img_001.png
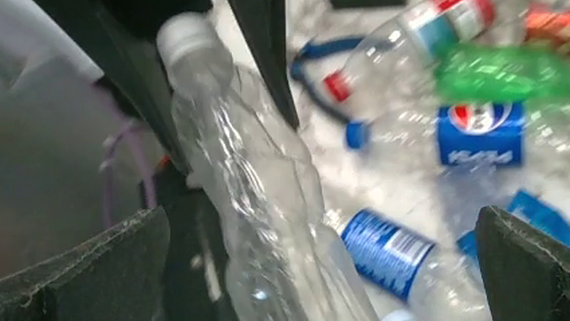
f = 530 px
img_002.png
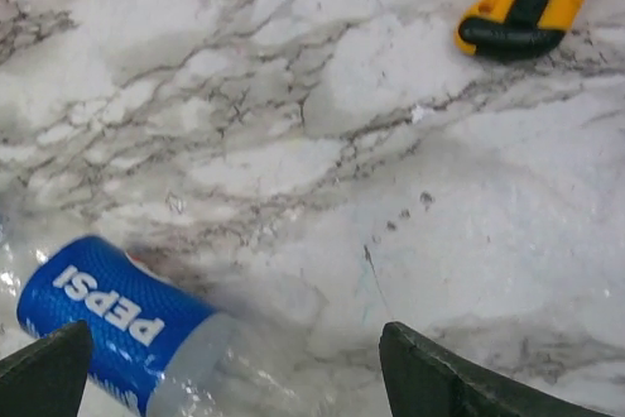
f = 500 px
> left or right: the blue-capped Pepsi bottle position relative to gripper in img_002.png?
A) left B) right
A
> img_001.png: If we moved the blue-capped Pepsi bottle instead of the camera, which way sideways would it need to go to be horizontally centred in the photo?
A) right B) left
B
